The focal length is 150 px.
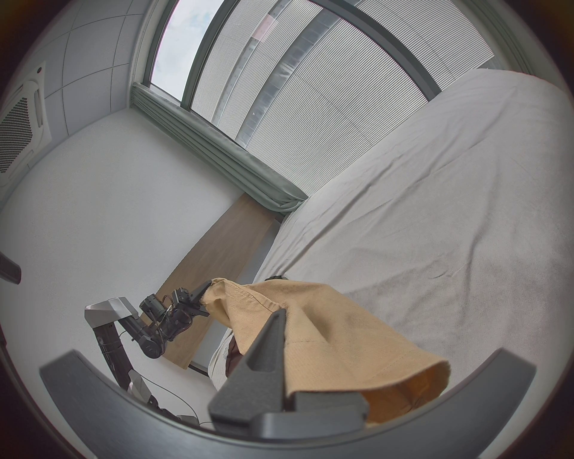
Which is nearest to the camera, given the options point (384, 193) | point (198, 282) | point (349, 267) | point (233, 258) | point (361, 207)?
point (349, 267)

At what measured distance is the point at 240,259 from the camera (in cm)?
114.3

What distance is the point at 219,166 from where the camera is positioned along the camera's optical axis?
4.367 feet

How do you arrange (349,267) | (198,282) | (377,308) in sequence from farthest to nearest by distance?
(198,282)
(349,267)
(377,308)

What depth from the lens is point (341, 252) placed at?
492 mm

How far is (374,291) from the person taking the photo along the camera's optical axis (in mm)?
301

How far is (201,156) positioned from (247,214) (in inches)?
30.71

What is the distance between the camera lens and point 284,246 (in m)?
1.014

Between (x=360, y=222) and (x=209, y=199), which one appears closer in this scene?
(x=360, y=222)

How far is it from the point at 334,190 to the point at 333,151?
0.403 meters

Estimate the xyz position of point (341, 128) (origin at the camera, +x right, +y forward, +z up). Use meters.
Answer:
(0.403, 0.979, 0.748)

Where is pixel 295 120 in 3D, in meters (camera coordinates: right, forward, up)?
(0.064, 1.040, 0.841)

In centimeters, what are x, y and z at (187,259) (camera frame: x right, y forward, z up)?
(-67.8, 93.3, -20.1)

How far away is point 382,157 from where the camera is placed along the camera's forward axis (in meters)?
0.668

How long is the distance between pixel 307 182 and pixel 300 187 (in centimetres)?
9.3

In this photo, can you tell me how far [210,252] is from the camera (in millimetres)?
1041

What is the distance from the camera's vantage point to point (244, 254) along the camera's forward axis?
3.872ft

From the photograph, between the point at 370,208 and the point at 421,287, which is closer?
the point at 421,287

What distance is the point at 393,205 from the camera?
411 millimetres

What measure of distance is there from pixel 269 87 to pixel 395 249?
133.1 cm

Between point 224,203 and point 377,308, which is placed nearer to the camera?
point 377,308

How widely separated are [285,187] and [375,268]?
1.162 m

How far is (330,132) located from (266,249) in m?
1.072
